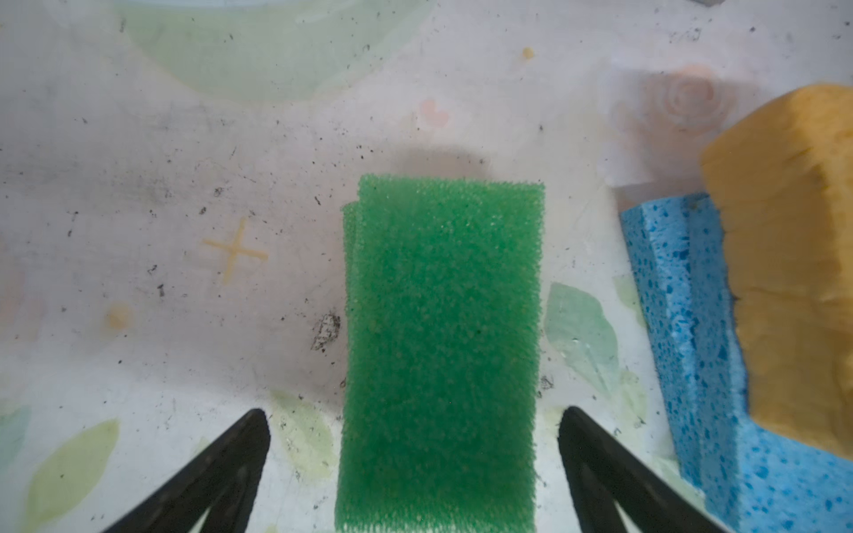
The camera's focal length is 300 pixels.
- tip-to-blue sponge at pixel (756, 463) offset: 5.1 inches to the right, then 1.1 inches down, then 0.2 inches forward
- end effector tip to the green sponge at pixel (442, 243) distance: 2.2 inches
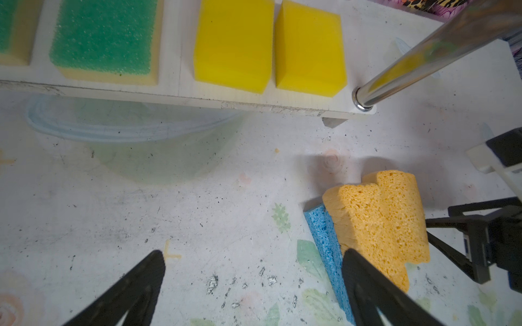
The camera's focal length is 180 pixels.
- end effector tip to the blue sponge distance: 6.4 inches
